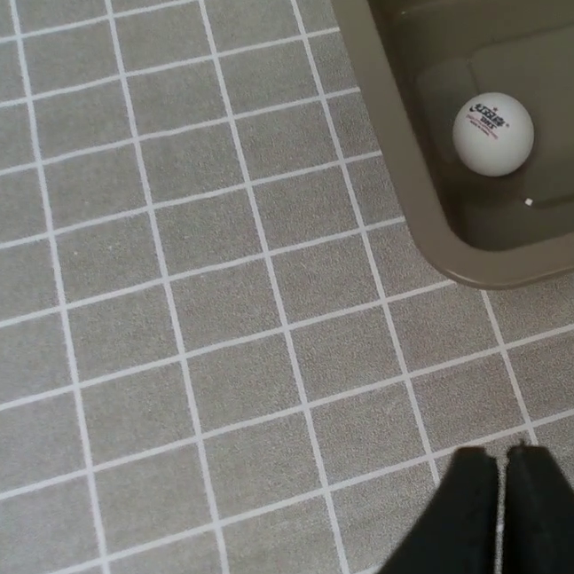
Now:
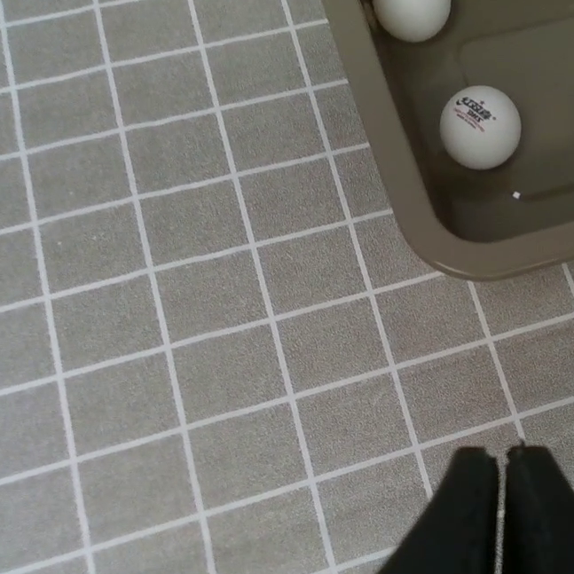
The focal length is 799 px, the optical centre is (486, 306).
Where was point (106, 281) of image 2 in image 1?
[121, 291]
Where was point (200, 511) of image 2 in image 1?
[215, 520]
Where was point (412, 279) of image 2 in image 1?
[425, 286]
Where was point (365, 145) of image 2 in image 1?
[378, 153]
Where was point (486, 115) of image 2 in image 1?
[499, 122]
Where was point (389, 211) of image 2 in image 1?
[401, 219]
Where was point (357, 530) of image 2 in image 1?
[371, 540]
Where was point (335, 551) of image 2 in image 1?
[349, 560]
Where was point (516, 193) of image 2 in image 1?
[529, 200]
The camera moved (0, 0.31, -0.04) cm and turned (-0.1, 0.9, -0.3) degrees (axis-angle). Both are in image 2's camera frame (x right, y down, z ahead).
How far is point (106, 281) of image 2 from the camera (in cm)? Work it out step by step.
In image 1: (121, 291)
Lens distortion: small
Corrected for the turn = (121, 291) rotated by (0.1, -0.9, 0.3) degrees = (106, 288)
Shift in y = 288 − 281 = 7 px, too small to triangulate
Depth ≈ 37.9 cm
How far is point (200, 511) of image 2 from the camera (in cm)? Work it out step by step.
In image 1: (215, 520)
Lens distortion: small
Corrected for the turn = (215, 520) rotated by (0.1, -0.9, 0.3) degrees = (200, 518)
Shift in y = 518 − 511 = 7 px, too small to triangulate
Depth ≈ 34.7 cm
